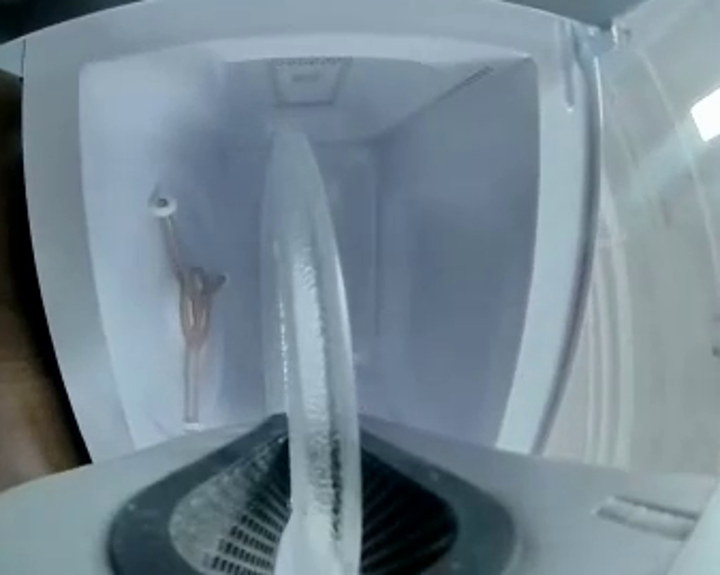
### Please tell me the depth of the point at column 533, row 35 as seen from the camera. Answer in millimetres.
95 mm

### Please tell me the depth of the point at column 88, row 180 as seen from the camera. Answer in millimetres.
82 mm

### Please tell me the depth of the point at column 501, row 84 as seen from the camera. Answer in millimetres.
116 mm

### Please tell me the depth of the point at column 486, row 28 as seen from the camera. Answer in millimetres.
93 mm

### Please tell me the depth of the point at column 95, row 161 as seen from the camera. Answer in millimetres.
90 mm

### Please tell me the depth of the point at column 554, row 107 as seen from the camera. Answer in millimetres.
106 mm

### Tell me the distance from the viewpoint to the point at column 518, row 99. Answer in millimetres.
111 mm

